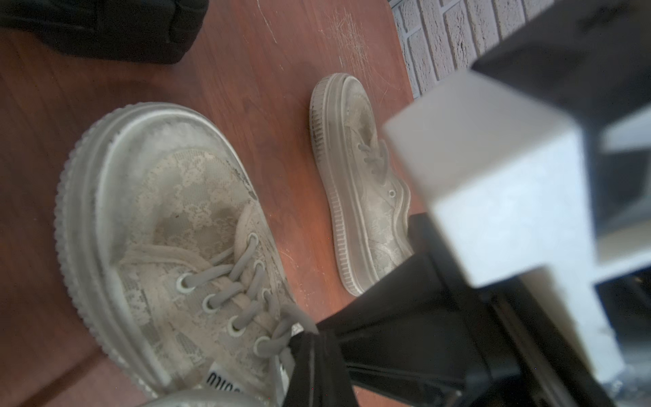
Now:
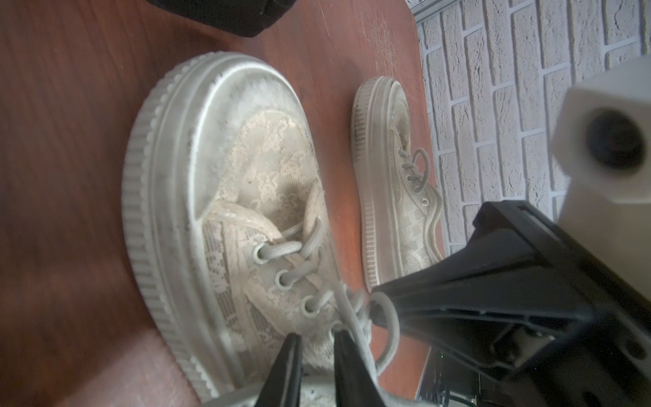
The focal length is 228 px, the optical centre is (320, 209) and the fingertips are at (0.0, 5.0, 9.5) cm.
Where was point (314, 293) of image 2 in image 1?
[239, 313]
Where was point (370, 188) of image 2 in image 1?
[335, 187]
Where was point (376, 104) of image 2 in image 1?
[329, 103]
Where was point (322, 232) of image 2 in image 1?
[258, 249]
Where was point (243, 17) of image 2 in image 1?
[151, 50]
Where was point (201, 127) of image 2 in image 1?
[103, 184]
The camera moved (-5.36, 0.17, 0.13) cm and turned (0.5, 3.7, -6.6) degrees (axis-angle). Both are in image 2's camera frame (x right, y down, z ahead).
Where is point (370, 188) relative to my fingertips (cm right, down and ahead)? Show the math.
In image 1: (335, 187)
Lens distortion: small
Corrected for the turn = (335, 187) rotated by (-0.5, -3.7, 6.6) degrees = (323, 190)
Shift in x = 323 − 370 = -47 px
Pixels from centre = 323 − 320 = 3 px
Depth = (focal length × move right − pixels from centre × move ahead) / shift = (228 × (-5.36) − 3 × 0.13) / (-47) = (-1222.08 − 0.39) / (-47) = -1222.47 / (-47) = 26.0 cm
Right of the camera = (x − centre x) × depth / focal length = (370 − 320) × 26.0 / 228 = 5.7 cm
Down from the camera = (y − centre y) × depth / focal length = (188 − 209) × 26.0 / 228 = -2.4 cm
From the fingertips = (right, down, depth) − fingertips = (5.7, -2.4, 26.0) − (0.0, 5.0, 9.5) = (5.7, -7.4, 16.5) cm
Between the fingers? no
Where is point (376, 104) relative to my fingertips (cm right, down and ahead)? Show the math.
In image 1: (329, 103)
Lens distortion: small
Corrected for the turn = (329, 103) rotated by (-0.5, -3.7, 6.6) degrees = (326, 107)
Shift in x = 326 − 376 = -50 px
Pixels from centre = 326 − 320 = 6 px
Depth = (focal length × move right − pixels from centre × move ahead) / shift = (228 × (-5.36) − 6 × 0.13) / (-50) = (-1222.08 − 0.78) / (-50) = -1222.86 / (-50) = 24.5 cm
Right of the camera ≈ 6.0 cm
Down from the camera ≈ -10.6 cm
From the fingertips = (right, down, depth) − fingertips = (6.0, -10.6, 24.5) − (0.0, 5.0, 9.5) = (6.0, -15.6, 15.0) cm
Between the fingers? no
